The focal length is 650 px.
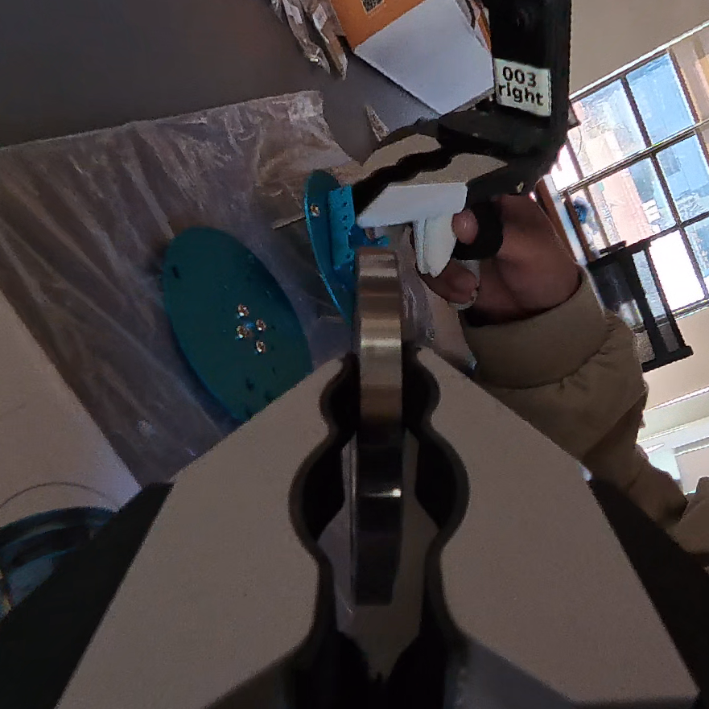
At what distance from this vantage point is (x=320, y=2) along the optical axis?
500 millimetres

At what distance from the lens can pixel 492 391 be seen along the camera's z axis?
47.2cm

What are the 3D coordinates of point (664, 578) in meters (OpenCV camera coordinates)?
(0.038, 0.028, 0.075)

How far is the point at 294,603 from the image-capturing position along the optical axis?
0.074 metres

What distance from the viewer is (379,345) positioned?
13.2 cm

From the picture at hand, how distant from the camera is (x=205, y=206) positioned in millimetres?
258

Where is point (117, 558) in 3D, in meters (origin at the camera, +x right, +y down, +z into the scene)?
(-0.030, 0.027, 0.082)

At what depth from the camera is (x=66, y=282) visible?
17.9 cm

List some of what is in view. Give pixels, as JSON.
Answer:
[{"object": "clear plastic sheet", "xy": [85, 222]}, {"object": "steel ring", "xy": [377, 431]}]

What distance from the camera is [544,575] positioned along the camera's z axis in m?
0.076

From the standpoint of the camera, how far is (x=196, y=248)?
0.234 m
